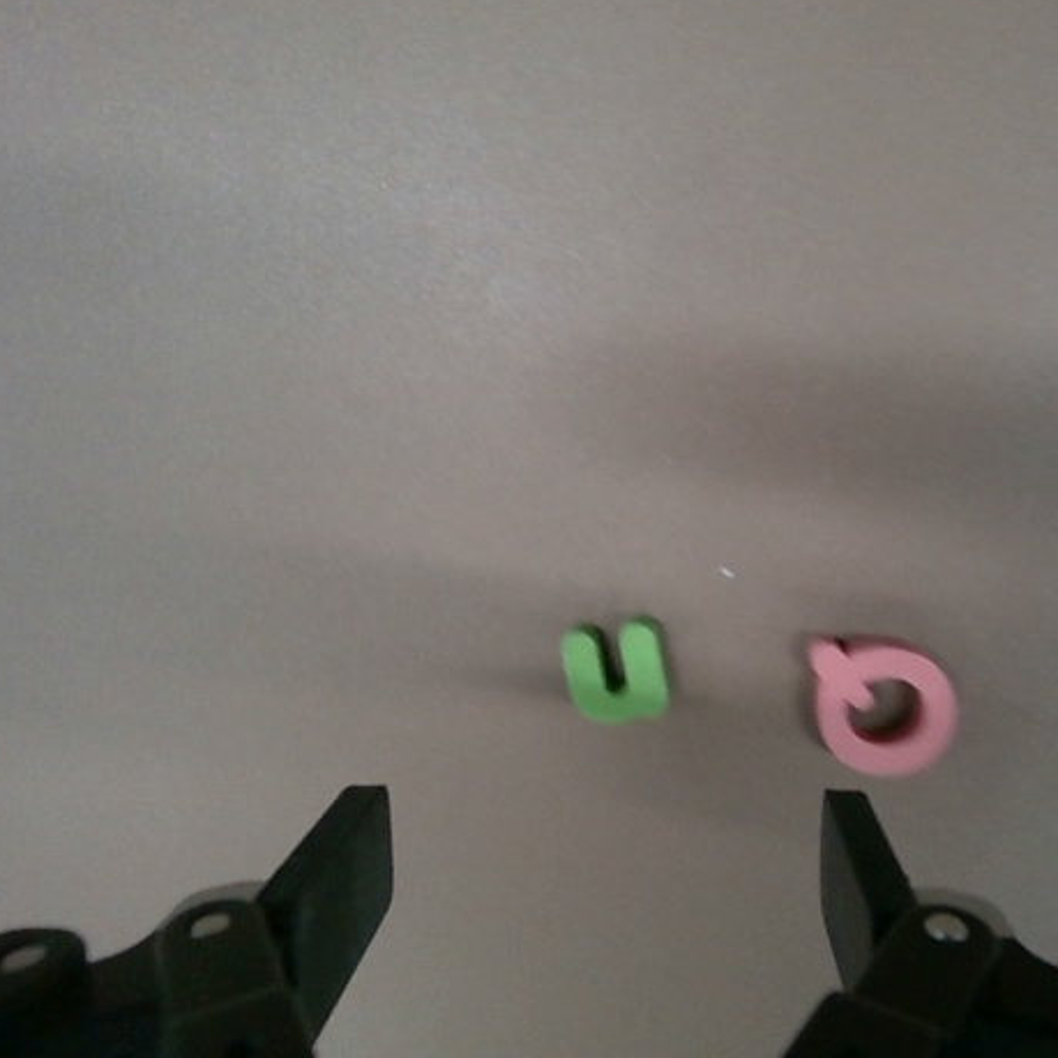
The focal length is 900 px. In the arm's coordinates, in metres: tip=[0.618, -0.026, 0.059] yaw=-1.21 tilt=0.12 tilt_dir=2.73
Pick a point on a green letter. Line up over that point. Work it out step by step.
Green letter: pixel (616, 701)
Where the gripper would land: (636, 727)
Offset right in the picture: about -0.005 m
Offset up in the picture: about 0.007 m
Picture right, in the arm's axes = (cos(yaw), sin(yaw)) = (cos(-1.21), sin(-1.21)) = (0.353, -0.936)
Picture up, in the arm's axes = (-sin(yaw), cos(yaw)) = (0.936, 0.353)
Move = offset right * picture right + offset up * picture up = -0.005 * (0.353, -0.936) + 0.007 * (0.936, 0.353) = (0.005, 0.007) m
Goal = tip + move = (0.618, -0.026) + (0.005, 0.007) = (0.623, -0.019) m
Length of the move = sqrt(0.005^2 + 0.007^2) = 0.009 m
Lined up before the move (within 0.02 m)? 0.009 < 0.02, so yes
